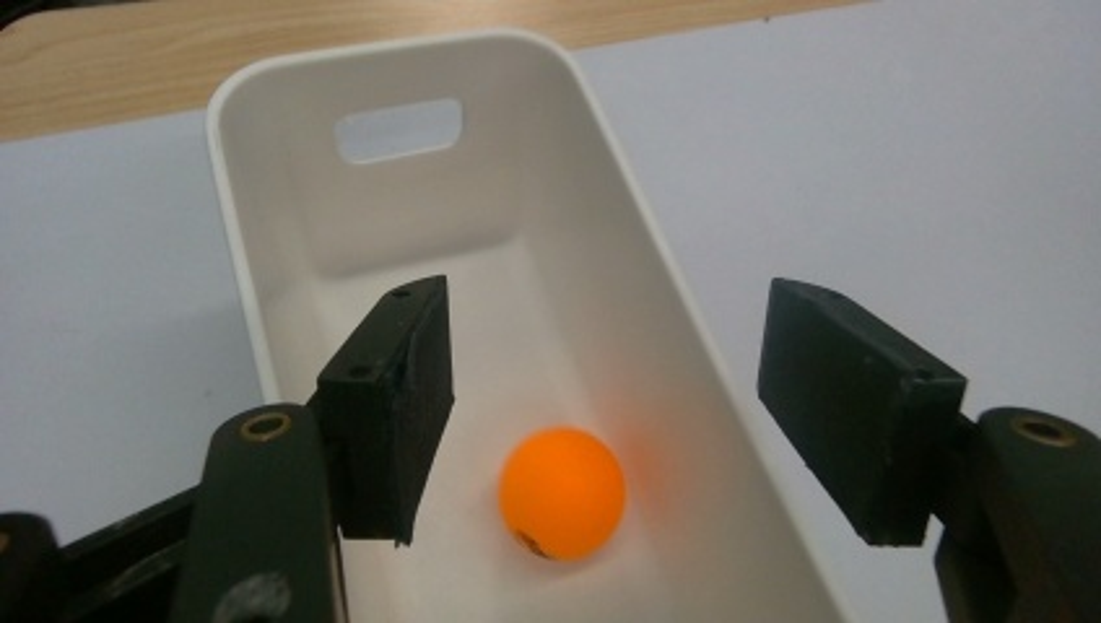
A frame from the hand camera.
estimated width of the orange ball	4.5 cm.
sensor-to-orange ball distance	18.7 cm.
